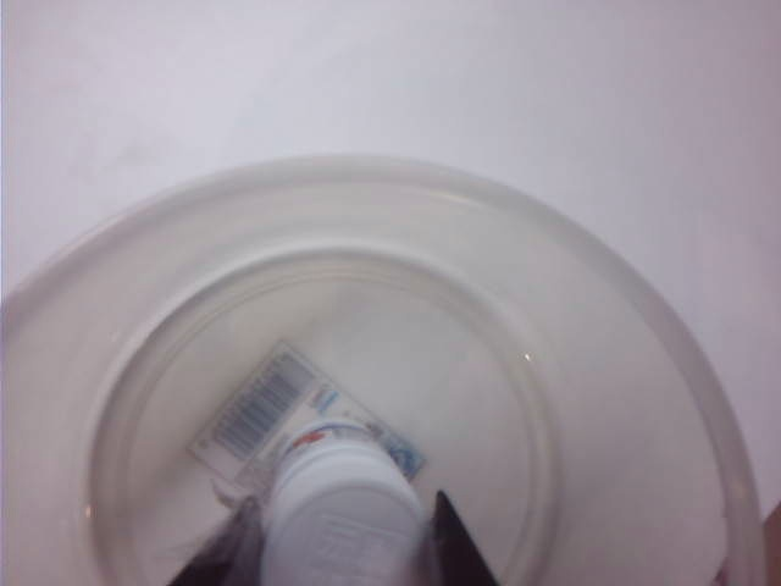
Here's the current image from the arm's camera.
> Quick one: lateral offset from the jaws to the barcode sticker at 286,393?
It's 2.5 cm to the left.
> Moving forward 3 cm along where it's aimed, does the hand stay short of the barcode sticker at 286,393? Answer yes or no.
yes
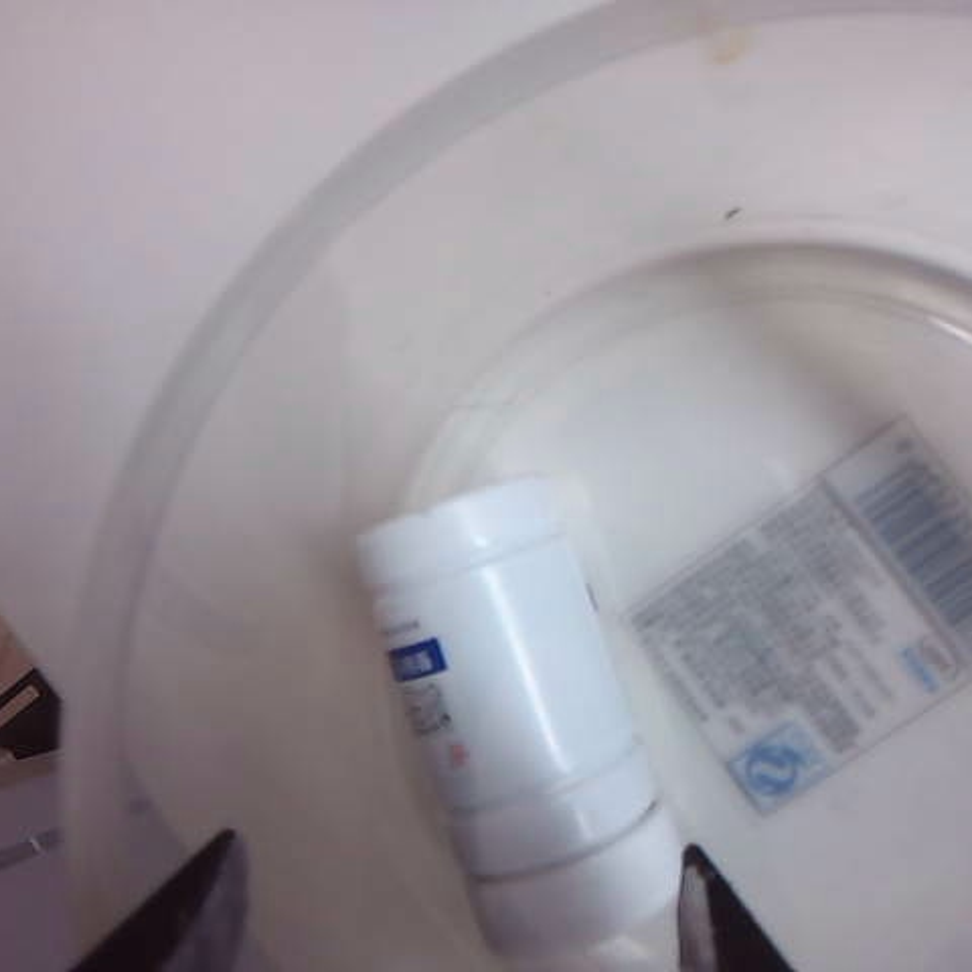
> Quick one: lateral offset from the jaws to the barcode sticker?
It's 5.8 cm to the right.
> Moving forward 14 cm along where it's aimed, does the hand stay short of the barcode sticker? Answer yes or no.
no
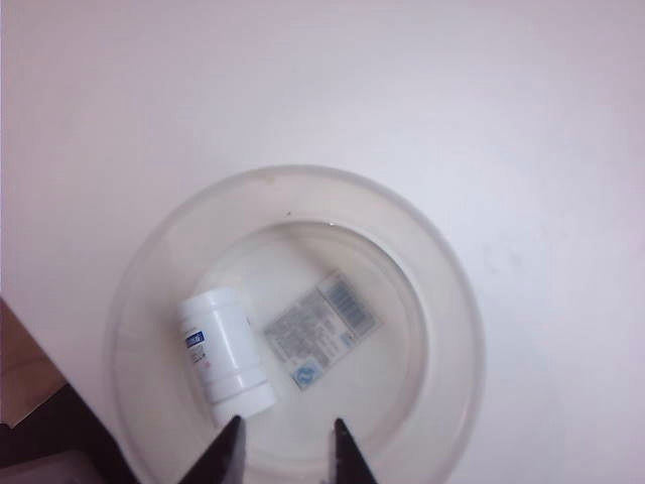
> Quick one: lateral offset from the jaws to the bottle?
It's 4.9 cm to the left.
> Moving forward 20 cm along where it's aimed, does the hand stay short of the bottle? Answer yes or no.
no
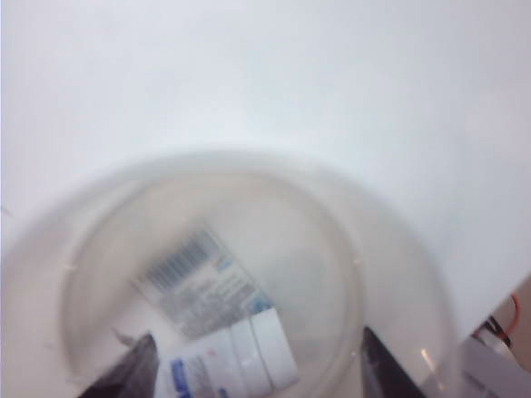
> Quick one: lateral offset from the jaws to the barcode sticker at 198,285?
It's 3.7 cm to the left.
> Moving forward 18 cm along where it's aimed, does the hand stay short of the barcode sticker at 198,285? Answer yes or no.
no
